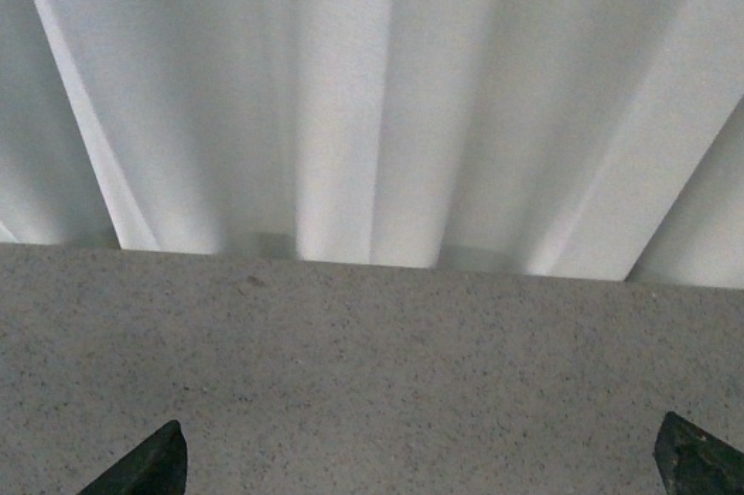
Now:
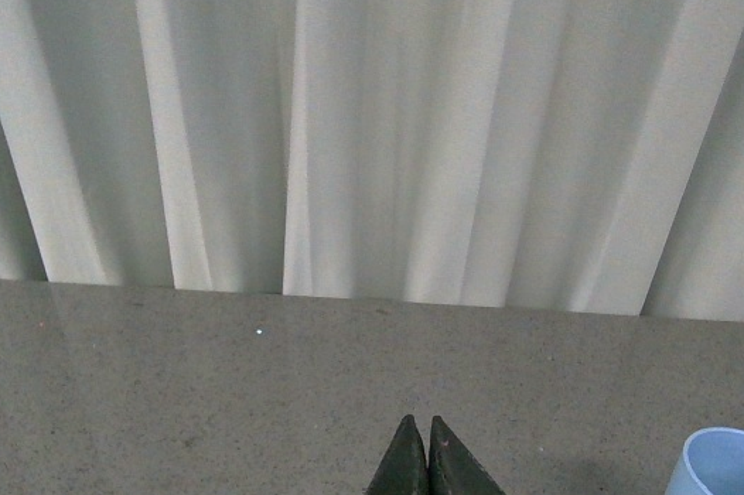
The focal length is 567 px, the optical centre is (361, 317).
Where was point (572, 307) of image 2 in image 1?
[529, 271]
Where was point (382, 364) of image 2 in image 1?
[230, 388]
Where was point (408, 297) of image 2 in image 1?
[297, 254]
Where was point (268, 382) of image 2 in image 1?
[55, 427]
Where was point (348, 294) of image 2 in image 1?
[209, 253]
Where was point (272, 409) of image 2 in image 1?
[48, 483]
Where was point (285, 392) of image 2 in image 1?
[75, 447]
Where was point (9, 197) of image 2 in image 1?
out of view
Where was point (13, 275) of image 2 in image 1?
out of view
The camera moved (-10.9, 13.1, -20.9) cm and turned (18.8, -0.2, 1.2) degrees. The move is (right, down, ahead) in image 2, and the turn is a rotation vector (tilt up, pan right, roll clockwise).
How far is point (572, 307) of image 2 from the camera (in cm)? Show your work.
Same point in image 1: (529, 271)
Lens distortion: small
Without the rotation = (529, 271) rotated by (-18.8, 0.2, -1.2) degrees = (537, 456)
Parallax in y = 456 - 307 = 149 px
Pixels from centre = 456 - 317 = 139 px
Depth = (focal length * move down - pixels from centre * move ahead) / parallax = (567 * 13.1 - 139 * (-20.9)) / 149 = (7427.7 - (-2905.1)) / 149 = 10332.8 / 149 = 69.3 cm
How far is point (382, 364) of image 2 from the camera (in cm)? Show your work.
Same point in image 1: (230, 388)
Lens distortion: small
Without the rotation = (230, 388) rotated by (-18.8, 0.2, -1.2) degrees = (222, 596)
Parallax in y = 596 - 364 = 232 px
Pixels from centre = 596 - 317 = 279 px
Depth = (focal length * move down - pixels from centre * move ahead) / parallax = (567 * 13.1 - 279 * (-20.9)) / 232 = (7427.7 - (-5831.1)) / 232 = 13258.8 / 232 = 57.1 cm
